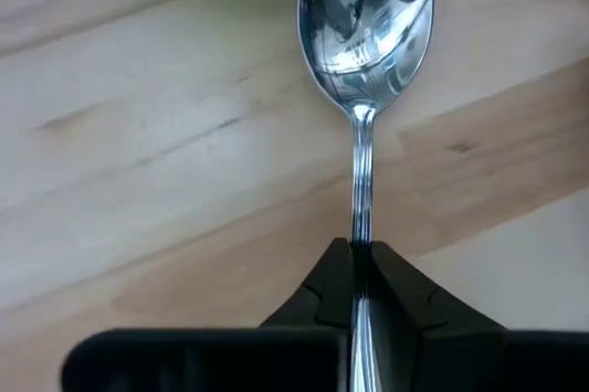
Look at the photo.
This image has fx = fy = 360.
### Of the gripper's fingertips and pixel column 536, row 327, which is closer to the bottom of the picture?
Pixel column 536, row 327 is nearer the bottom of the picture than the gripper's fingertips.

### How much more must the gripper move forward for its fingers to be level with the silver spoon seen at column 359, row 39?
Moving straight along its axis, the tool tip reaches the level of the silver spoon seen at column 359, row 39 after 0.019 m.

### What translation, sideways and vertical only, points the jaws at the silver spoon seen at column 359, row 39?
Before approaching the silver spoon seen at column 359, row 39, the arm must first move 0.001 m to the left and 0.062 m up.

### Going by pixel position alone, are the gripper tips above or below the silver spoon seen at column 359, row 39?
The gripper tips appear below the silver spoon seen at column 359, row 39 in the frame.

